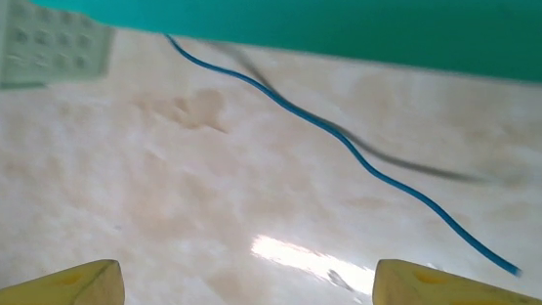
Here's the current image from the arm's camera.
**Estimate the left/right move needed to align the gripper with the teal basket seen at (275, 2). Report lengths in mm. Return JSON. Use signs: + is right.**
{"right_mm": 7}

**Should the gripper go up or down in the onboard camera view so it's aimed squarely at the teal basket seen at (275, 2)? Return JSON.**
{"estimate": "up"}

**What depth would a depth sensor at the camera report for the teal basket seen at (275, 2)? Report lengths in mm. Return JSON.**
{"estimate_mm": 94}

